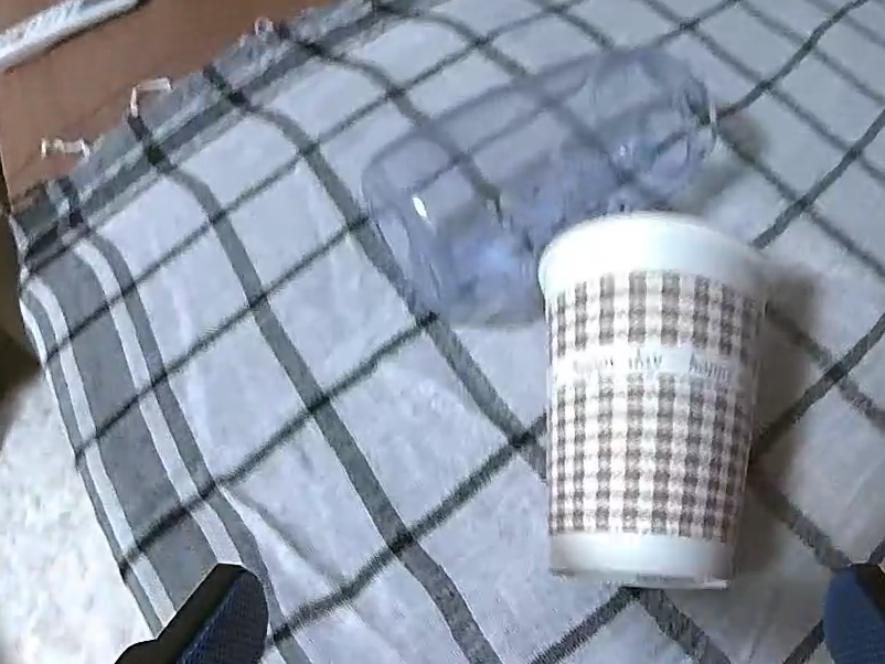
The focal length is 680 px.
Prompt: Suppose the robot spins its wrist half a turn around the camera's viewing axis. Would the remote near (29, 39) then appear left or right of the paper cup?
Response: right

Prompt: Does nudging the remote toward the left edge of the picture mean closing in on the paper cup sideways?
Response: no

Prompt: With depth measured from the camera, does `depth(the remote) < depth(the paper cup)` hold?
Response: no

Prompt: Scanning the photo bottom row first and moving up, which gets encountered earlier, the paper cup or the remote?
Response: the paper cup

Prompt: If you crop this photo a little at a time from the bottom edge, which of the remote or the paper cup gets cut off first?
Response: the paper cup

